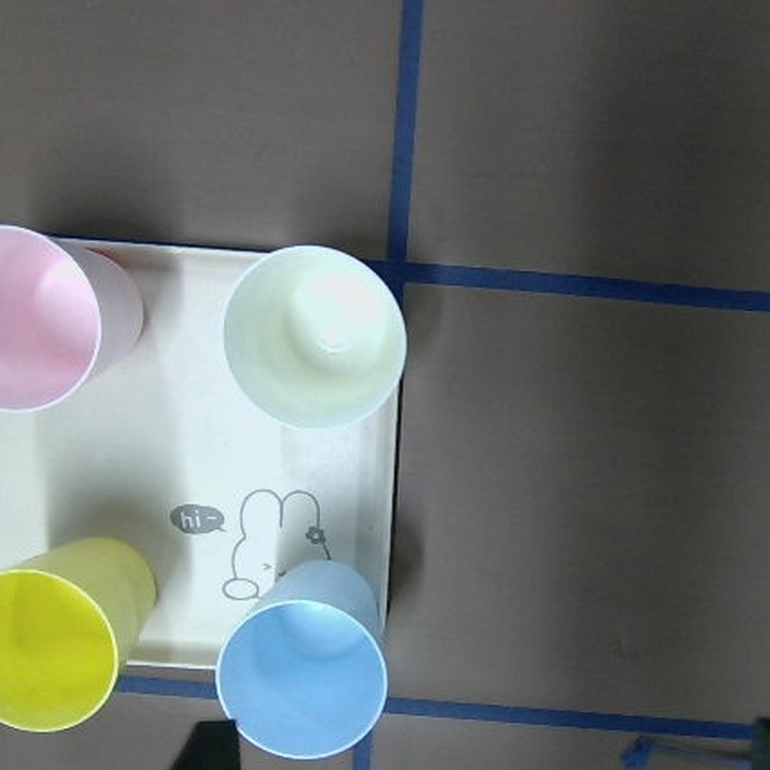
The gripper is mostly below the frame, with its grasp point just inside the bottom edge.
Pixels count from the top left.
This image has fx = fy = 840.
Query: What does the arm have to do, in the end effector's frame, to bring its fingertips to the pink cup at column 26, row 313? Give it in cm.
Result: 21.4 centimetres to the left; 8.8 centimetres up; 25.6 centimetres forward
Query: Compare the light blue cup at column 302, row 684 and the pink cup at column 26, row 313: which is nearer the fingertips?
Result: the light blue cup
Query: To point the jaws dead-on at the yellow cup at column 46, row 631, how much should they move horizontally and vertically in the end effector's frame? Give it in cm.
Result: 21.4 centimetres to the left; 7.2 centimetres down
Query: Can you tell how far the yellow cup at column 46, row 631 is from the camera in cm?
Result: 42.6 centimetres
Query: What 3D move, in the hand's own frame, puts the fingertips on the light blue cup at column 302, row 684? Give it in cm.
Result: 8.4 centimetres to the left; 10.0 centimetres down; 26.0 centimetres forward
